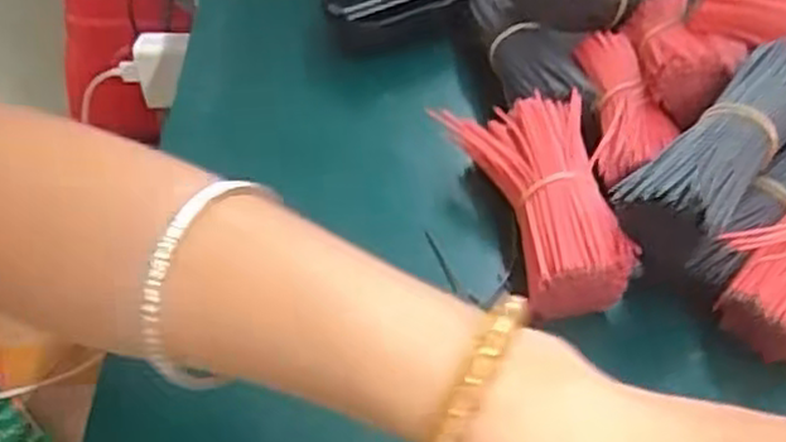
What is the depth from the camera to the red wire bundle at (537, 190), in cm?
36.9
